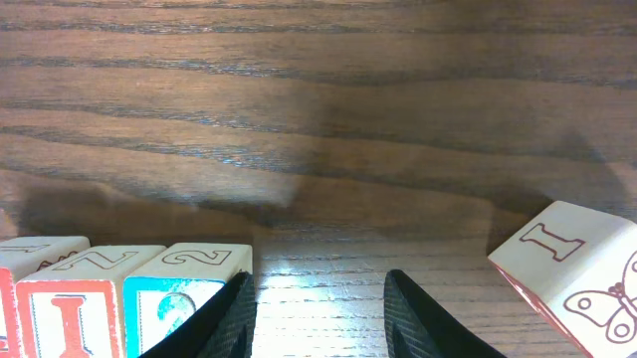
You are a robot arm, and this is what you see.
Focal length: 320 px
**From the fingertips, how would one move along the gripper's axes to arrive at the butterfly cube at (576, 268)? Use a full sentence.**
To land the fingertips on the butterfly cube at (576, 268), translate the gripper 67 millimetres to the right, 16 millimetres up and 6 millimetres back.

